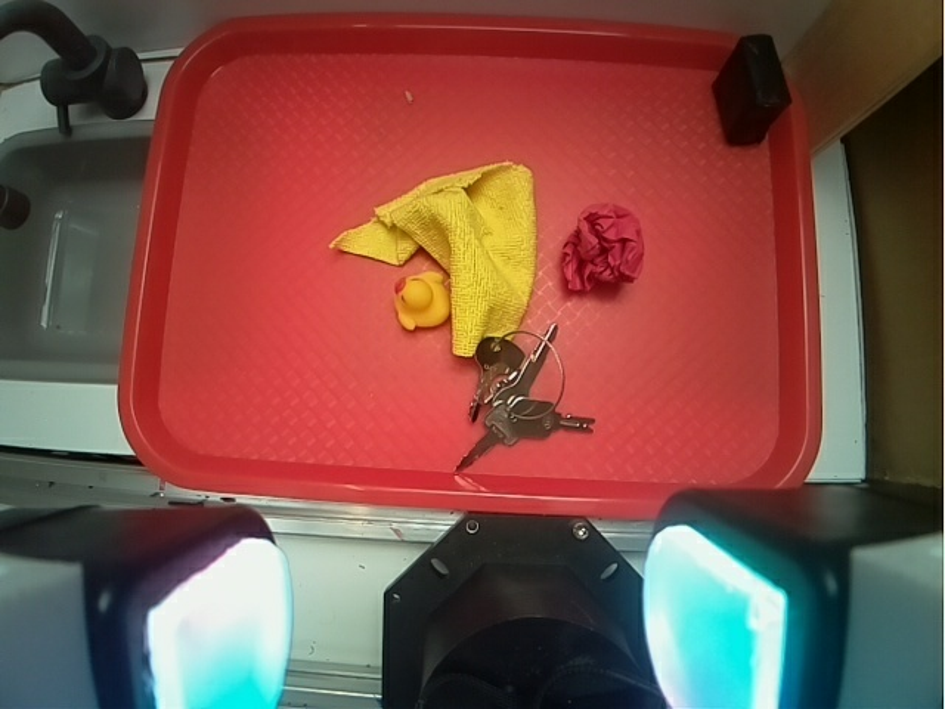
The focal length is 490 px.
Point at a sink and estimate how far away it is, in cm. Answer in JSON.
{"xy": [59, 281], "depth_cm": 31.1}
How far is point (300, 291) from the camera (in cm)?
29.9
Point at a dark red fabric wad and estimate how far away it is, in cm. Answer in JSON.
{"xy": [601, 247], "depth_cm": 26.5}
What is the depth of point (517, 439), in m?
0.28
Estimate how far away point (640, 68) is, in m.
0.30
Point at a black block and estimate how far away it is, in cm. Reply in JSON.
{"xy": [749, 87], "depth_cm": 26.7}
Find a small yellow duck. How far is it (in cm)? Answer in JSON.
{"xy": [423, 300], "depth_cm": 27.1}
